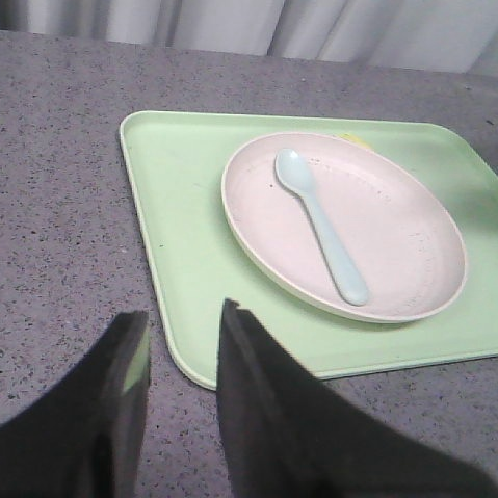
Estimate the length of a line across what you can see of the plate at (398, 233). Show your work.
Physical size ~ 19.4 cm
Edge pixels: (226, 165), (461, 292)
Size in pixels = sqrt((461 - 226)**2 + (292 - 165)**2) = 267 px
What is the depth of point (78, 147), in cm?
42.8
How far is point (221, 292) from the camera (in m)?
0.354
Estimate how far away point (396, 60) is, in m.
0.688
